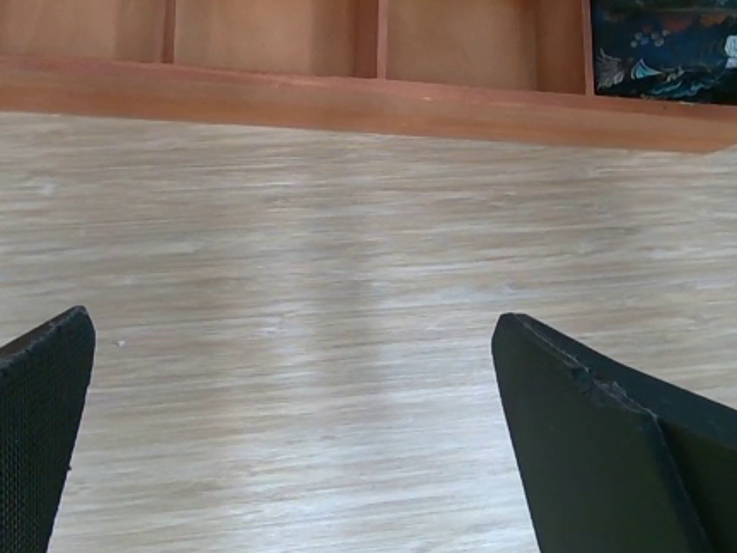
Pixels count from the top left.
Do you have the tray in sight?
Yes.
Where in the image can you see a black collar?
Not in this picture.
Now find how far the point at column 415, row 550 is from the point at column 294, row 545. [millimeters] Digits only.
51
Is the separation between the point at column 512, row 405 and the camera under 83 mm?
No.
